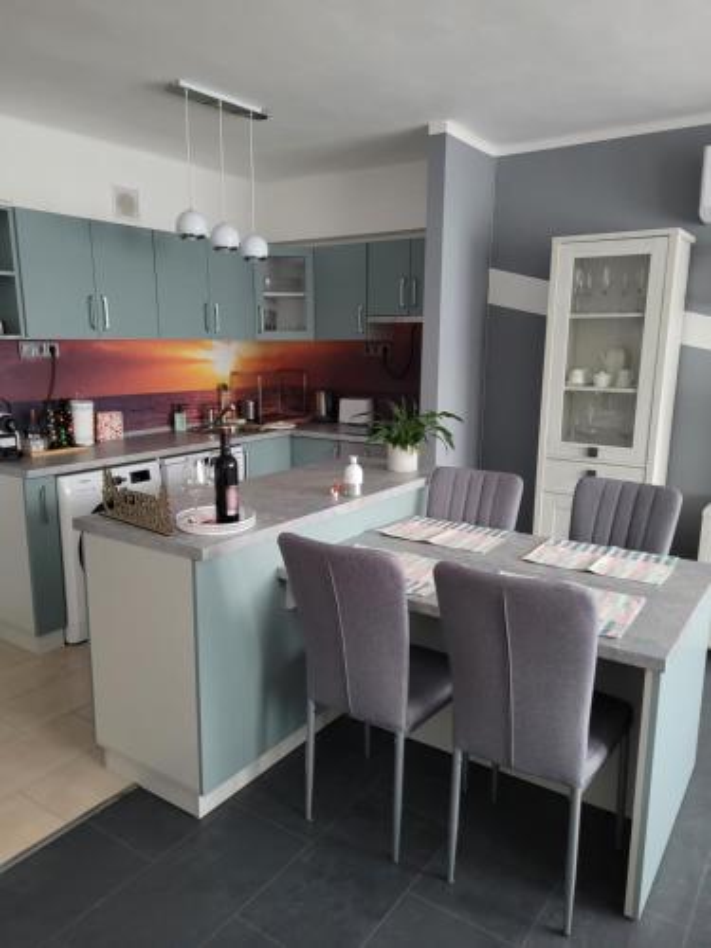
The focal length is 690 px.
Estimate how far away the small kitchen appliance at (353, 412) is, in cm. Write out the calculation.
Edge pixels: (338, 411), (372, 411)
Physical size ≈ 25.0 cm
Size in pixels = 372 - 338 = 34 px
Distance = focal length · physical size / size in pixels = 690 · 25.0 / 34 = 507.4 cm
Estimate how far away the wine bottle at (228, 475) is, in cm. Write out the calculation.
Edge pixels: (224, 427), (227, 523)
Physical size ≈ 30.7 cm
Size in pixels = √((227 - 224)² + (523 - 427)²) = 96 px
Distance = focal length · physical size / size in pixels = 690 · 30.7 / 96 = 220.7 cm
